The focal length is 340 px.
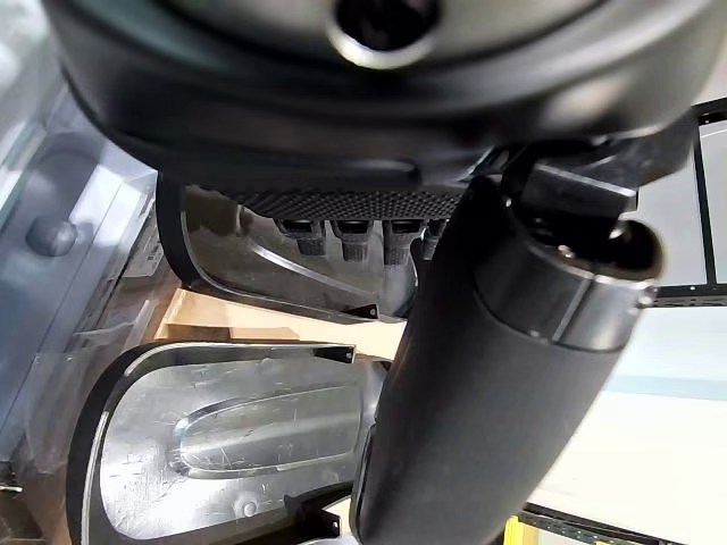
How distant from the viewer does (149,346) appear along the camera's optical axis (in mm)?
212

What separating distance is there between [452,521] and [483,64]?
91 mm

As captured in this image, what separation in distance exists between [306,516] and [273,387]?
11.1 cm

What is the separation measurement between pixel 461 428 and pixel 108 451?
22.6 cm

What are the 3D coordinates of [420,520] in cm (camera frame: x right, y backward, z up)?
(0.9, -8.3, -5.5)

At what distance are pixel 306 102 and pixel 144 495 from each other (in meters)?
0.256

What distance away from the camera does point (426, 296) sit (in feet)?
0.228

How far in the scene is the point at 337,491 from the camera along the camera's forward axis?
1.030ft

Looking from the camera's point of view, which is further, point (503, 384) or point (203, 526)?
point (203, 526)

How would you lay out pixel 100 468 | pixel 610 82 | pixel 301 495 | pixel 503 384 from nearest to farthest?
pixel 610 82 < pixel 503 384 < pixel 100 468 < pixel 301 495

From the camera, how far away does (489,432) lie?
0.067m

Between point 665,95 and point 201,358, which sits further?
point 201,358

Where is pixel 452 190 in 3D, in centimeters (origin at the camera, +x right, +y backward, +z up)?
(1.4, -6.7, 1.9)

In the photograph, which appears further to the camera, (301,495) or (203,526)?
(301,495)

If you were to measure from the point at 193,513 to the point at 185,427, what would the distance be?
5.5 centimetres

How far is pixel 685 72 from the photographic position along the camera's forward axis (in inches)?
1.60

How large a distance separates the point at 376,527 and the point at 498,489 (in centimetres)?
3.6

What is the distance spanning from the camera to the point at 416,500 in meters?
0.080

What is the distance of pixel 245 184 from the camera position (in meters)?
0.065

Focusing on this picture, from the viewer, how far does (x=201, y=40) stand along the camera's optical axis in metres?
0.042

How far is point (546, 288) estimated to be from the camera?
0.175 feet

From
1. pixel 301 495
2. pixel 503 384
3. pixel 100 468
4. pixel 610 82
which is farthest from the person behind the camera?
pixel 301 495

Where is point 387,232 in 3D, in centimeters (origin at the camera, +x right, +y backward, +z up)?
(0.2, -12.5, 2.0)
